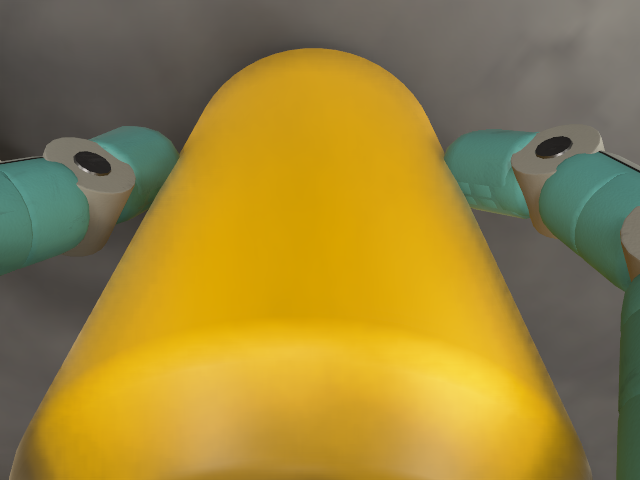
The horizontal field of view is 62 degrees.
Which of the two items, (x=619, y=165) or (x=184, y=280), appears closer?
(x=184, y=280)

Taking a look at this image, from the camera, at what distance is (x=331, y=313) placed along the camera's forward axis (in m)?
0.068

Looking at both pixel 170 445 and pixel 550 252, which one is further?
pixel 550 252

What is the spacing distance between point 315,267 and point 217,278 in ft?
0.046

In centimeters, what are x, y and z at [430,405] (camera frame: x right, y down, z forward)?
(1.3, 2.0, 6.4)

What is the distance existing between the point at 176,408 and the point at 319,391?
17 mm

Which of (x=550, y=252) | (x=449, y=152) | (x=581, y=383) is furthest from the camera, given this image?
(x=581, y=383)

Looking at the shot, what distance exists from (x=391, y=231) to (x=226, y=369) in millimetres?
37

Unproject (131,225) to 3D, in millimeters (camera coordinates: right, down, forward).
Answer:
(-82, -6, 233)

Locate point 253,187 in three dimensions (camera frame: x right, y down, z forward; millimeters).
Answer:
(-12, -10, 99)

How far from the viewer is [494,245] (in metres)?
0.238

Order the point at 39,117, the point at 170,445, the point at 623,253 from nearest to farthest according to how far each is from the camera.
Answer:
the point at 170,445 < the point at 623,253 < the point at 39,117

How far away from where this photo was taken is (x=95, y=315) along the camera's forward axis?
3.52 inches

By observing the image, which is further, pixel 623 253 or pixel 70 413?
pixel 623 253

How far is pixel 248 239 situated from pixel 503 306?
4.4cm

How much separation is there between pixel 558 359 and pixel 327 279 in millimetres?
241

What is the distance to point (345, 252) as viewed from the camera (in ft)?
0.261

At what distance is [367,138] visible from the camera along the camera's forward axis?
4.76 inches

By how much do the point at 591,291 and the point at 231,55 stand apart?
19.2 centimetres

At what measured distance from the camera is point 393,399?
2.49 inches

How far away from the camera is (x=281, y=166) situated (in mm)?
105

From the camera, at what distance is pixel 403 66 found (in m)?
0.196

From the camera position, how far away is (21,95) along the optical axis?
202 millimetres
